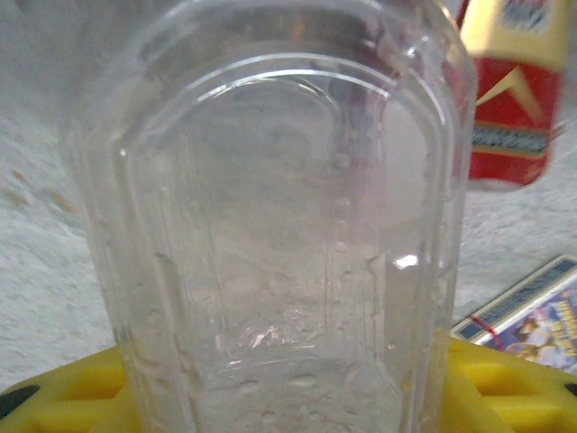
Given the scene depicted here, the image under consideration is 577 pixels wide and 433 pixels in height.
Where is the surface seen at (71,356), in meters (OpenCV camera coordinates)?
(-0.102, 0.064, 0.161)

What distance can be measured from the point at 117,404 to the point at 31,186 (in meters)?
0.123

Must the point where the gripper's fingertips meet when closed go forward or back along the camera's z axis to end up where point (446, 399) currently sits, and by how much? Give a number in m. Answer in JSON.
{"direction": "back", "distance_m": 0.035}

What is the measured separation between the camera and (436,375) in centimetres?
6.5

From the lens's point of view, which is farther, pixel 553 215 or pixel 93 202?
pixel 553 215

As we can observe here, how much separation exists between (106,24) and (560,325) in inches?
10.59

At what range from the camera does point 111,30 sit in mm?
137

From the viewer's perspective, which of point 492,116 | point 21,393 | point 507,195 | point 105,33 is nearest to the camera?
point 21,393

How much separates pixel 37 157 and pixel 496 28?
169mm

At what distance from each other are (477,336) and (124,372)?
0.599 feet

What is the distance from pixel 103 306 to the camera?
0.159 meters

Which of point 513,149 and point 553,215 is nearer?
point 513,149

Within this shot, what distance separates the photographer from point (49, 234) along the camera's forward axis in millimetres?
148

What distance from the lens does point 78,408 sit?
0.187ft

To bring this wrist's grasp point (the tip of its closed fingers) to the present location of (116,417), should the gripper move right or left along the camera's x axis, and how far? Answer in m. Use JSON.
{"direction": "left", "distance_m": 0.029}

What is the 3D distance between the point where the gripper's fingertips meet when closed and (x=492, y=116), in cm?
8.9

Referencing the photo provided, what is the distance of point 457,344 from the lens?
7.9 centimetres

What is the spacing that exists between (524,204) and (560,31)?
0.114m

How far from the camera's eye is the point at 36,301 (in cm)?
15.3

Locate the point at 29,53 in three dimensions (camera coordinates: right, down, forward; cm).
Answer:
(-10.0, -6.2, 13.3)

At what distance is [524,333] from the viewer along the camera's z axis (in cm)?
19.3

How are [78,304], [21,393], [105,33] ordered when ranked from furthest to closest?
[78,304]
[105,33]
[21,393]

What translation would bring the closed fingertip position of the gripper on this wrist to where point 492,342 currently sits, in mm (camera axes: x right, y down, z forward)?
(106, 32, 96)

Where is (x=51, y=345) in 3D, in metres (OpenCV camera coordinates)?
(-0.109, 0.058, 0.158)

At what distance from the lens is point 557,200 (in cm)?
20.1

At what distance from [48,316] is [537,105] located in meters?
0.206
